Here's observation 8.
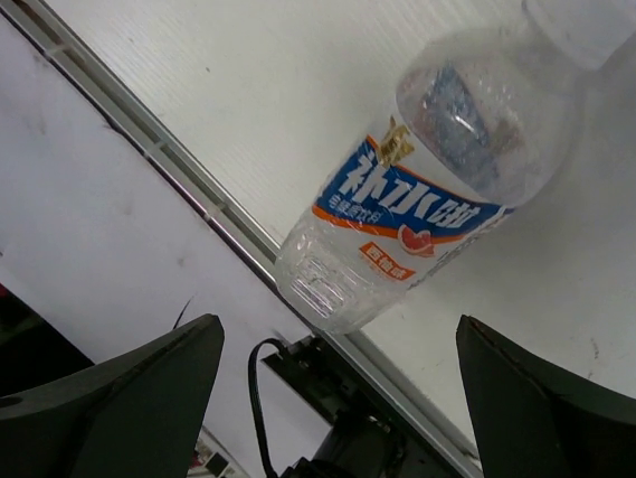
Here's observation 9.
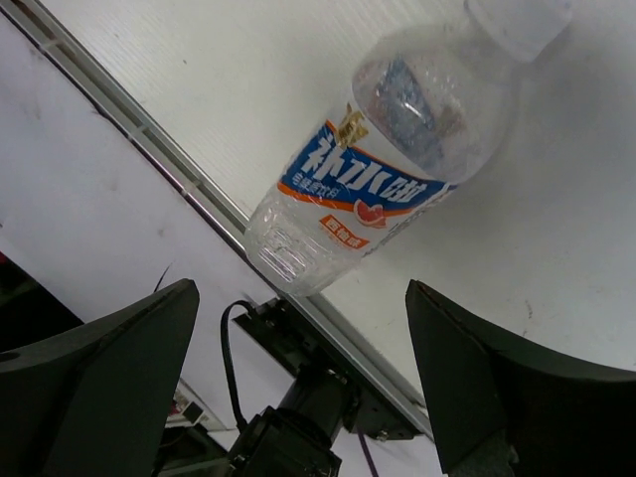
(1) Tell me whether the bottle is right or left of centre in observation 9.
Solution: right
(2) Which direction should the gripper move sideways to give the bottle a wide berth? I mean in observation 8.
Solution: left
